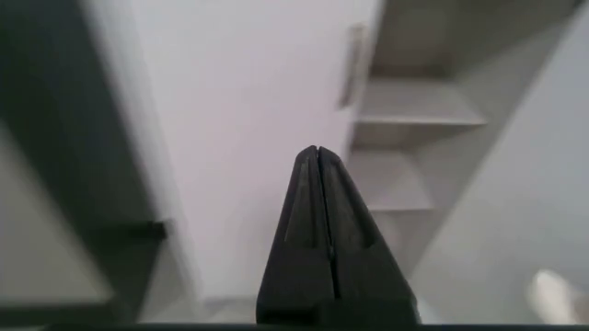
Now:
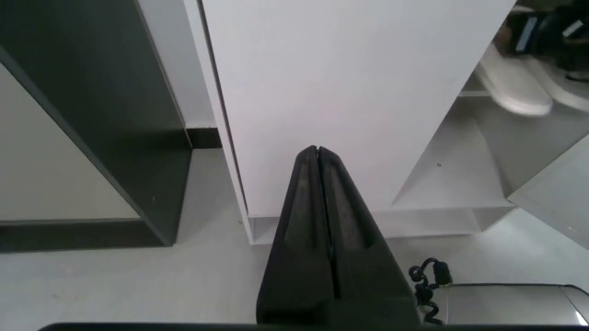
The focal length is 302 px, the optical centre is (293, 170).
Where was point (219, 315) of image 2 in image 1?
out of view
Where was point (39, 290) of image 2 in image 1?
out of view
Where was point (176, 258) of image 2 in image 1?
out of view
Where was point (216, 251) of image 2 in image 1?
out of view
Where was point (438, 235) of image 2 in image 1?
out of view
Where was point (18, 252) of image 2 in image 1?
out of view
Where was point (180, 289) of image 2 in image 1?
out of view
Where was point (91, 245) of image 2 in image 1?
out of view
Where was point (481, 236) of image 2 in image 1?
out of view
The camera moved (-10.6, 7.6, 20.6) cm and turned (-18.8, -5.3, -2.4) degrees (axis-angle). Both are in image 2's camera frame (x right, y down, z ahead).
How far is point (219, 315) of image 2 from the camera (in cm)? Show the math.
Match in image 1: out of view, so can't triangulate
Estimated depth: about 53.3 cm
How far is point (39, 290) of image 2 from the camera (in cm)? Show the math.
Match in image 1: out of view, so can't triangulate
Estimated depth: about 54.6 cm
